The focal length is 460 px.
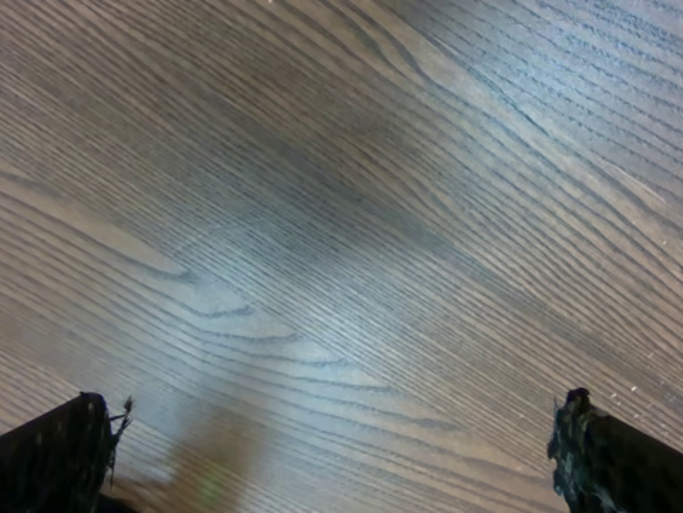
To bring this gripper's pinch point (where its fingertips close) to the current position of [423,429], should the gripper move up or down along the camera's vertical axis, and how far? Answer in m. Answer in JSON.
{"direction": "down", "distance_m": 0.072}

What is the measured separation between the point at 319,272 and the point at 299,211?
0.115 ft

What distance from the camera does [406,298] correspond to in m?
0.25

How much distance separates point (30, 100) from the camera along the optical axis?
227 millimetres

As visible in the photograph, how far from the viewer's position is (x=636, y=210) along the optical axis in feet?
0.72

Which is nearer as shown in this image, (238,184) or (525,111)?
(525,111)

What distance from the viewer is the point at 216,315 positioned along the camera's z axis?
0.27 metres

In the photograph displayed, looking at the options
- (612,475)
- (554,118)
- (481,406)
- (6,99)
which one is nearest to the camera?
(612,475)

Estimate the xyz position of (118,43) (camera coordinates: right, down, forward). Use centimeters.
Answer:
(-10.3, -9.9, 21.3)

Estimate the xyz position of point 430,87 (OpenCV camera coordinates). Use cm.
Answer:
(4.0, -7.5, 20.7)

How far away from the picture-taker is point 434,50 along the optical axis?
0.659ft

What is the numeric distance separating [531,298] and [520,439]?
96mm

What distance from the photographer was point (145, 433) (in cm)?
30.7

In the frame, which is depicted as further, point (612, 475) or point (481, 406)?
point (481, 406)

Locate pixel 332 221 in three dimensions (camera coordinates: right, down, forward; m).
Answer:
(-0.005, -0.018, 0.236)

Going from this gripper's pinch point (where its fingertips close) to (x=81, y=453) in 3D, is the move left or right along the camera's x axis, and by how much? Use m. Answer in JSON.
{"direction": "left", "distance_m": 0.047}

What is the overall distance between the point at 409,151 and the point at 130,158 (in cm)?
14.0

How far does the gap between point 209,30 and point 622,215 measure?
0.21 m

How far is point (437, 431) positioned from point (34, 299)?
10.06 inches

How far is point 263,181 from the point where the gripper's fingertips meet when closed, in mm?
158

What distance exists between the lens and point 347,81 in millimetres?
209

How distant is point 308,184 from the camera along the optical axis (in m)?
0.23

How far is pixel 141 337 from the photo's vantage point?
0.28 m

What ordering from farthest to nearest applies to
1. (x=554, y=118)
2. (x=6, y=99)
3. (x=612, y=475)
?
1. (x=6, y=99)
2. (x=554, y=118)
3. (x=612, y=475)

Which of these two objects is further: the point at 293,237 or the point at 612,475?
the point at 293,237

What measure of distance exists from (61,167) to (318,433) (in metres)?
0.21

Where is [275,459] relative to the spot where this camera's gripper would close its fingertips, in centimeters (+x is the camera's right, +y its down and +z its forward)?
(-4.2, 10.0, 20.9)
